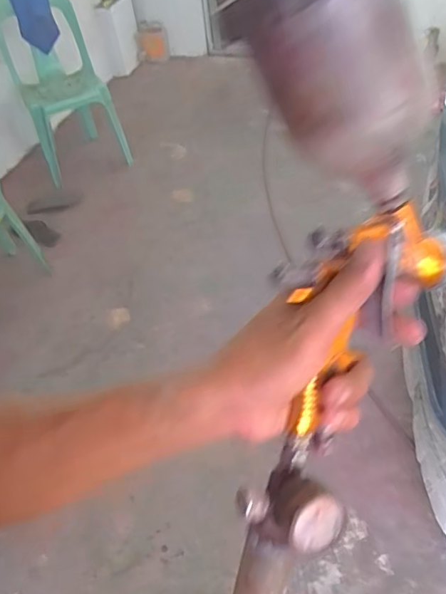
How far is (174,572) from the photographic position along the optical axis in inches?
52.12

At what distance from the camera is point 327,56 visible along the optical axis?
0.825 feet

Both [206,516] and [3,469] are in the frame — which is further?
[206,516]

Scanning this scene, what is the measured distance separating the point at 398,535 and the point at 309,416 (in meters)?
1.221

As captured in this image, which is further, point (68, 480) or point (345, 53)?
point (68, 480)

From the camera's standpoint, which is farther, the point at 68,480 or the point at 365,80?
the point at 68,480

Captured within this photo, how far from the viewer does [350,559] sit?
50.29 inches

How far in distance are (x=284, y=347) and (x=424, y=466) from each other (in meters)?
1.209

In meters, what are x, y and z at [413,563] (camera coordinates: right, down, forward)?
(0.485, 0.677, 1.279)

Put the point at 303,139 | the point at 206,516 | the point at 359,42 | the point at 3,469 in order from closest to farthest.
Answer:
the point at 359,42 → the point at 303,139 → the point at 3,469 → the point at 206,516

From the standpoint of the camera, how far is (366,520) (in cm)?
135.9

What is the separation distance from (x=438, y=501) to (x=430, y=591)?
8.62 inches

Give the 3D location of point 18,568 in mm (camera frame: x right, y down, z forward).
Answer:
(-542, 723, 1370)

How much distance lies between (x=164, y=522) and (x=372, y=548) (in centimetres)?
55.3

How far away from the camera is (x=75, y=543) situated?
4.588ft

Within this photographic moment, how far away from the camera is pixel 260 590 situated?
0.324 meters

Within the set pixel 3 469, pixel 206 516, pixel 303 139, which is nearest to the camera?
pixel 303 139

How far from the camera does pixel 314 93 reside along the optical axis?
0.876ft

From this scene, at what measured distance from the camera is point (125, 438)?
333 millimetres

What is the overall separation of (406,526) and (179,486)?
2.100 ft

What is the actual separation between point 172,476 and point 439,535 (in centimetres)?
74.9

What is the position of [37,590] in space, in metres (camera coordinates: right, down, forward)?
(-0.475, 0.754, 1.325)

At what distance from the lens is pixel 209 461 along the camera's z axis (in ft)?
4.973
